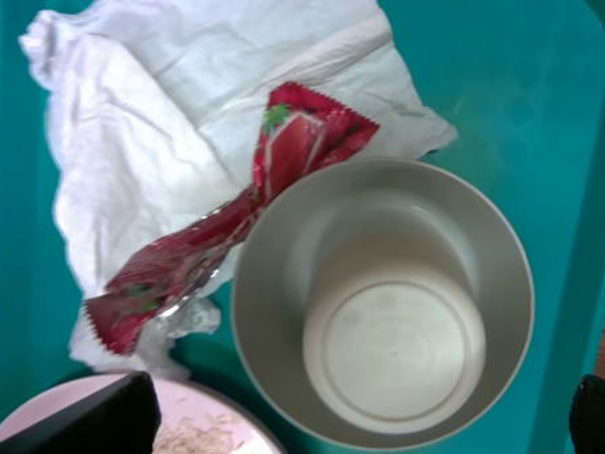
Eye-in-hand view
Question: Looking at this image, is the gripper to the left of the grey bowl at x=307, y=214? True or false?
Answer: false

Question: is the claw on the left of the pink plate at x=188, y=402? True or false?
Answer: false

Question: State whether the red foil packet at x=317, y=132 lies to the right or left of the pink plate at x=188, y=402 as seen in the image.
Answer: right

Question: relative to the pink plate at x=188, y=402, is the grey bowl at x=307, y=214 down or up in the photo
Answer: up

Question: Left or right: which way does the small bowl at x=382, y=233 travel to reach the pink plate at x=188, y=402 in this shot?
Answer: left

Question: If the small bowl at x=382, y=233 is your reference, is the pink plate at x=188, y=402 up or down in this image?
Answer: down

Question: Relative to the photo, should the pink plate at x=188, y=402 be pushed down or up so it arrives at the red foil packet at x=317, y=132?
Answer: up

